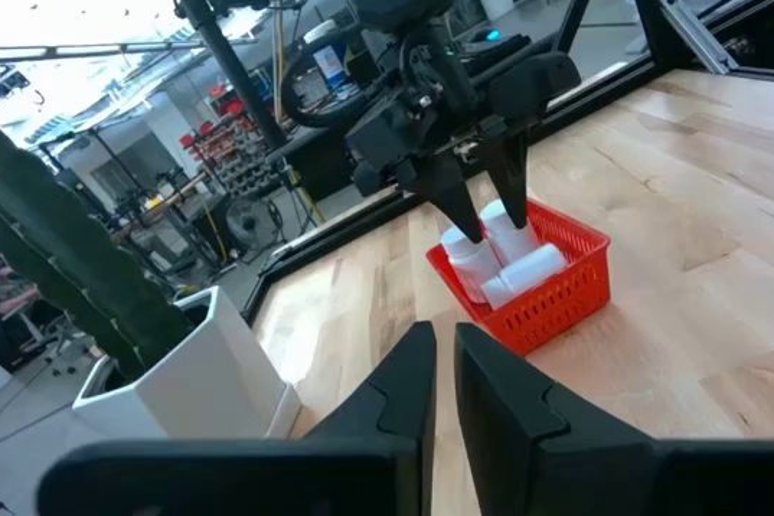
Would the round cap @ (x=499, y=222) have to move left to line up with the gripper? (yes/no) Yes.
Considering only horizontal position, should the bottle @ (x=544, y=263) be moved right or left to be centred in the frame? left
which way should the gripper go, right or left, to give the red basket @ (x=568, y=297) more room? left
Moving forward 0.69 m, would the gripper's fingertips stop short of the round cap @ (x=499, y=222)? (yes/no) No.
